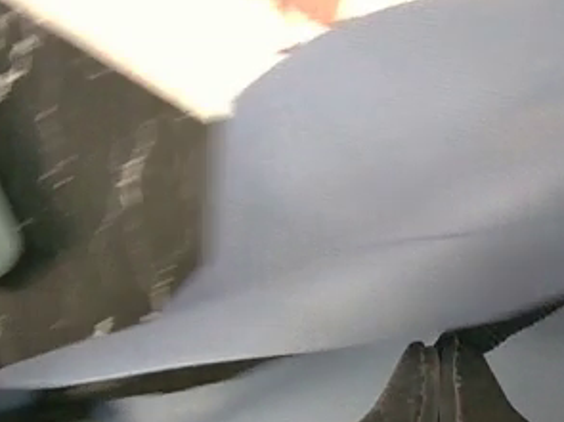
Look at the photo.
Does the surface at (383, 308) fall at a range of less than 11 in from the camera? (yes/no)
Yes

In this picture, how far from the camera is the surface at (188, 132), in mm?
294 mm

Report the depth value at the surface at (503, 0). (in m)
0.177 m

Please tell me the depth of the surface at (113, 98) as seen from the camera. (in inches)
12.2 in

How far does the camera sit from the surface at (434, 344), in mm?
138 mm

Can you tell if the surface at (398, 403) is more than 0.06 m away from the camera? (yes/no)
Yes

